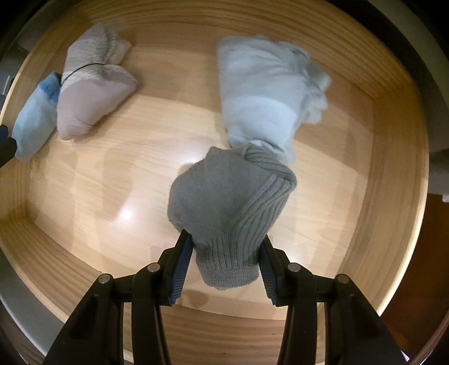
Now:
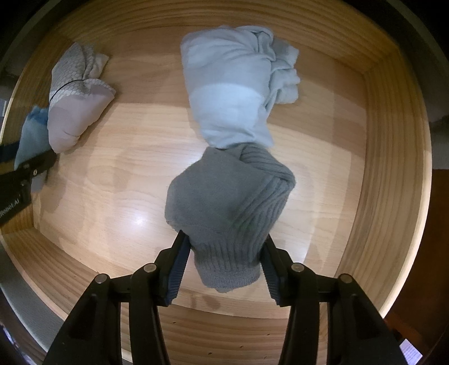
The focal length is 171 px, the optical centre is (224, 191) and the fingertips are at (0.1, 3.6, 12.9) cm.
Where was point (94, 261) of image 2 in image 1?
[94, 258]
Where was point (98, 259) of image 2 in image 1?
[99, 257]
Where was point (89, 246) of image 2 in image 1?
[90, 242]
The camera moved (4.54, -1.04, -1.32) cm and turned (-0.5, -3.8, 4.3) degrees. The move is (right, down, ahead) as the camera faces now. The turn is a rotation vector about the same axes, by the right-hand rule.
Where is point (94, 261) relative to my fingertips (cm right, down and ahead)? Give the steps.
Match in image 1: (94, 258)
Lens distortion: too large to triangulate
Depth by eye ≈ 13.7 cm
Right of the camera ≈ -14.5 cm
Down from the camera ≈ 7.8 cm
Offset = (right, down, depth) - fingertips = (-14.5, 7.8, 13.7) - (0.1, 3.6, 12.9) = (-14.6, 4.2, 0.8) cm
Between the fingers? no
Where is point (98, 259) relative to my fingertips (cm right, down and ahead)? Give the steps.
Match in image 1: (99, 257)
Lens distortion: too large to triangulate
Depth by eye ≈ 13.7 cm
Right of the camera ≈ -13.7 cm
Down from the camera ≈ 7.4 cm
Offset = (right, down, depth) - fingertips = (-13.7, 7.4, 13.7) - (0.1, 3.6, 12.9) = (-13.8, 3.8, 0.8) cm
Between the fingers? no
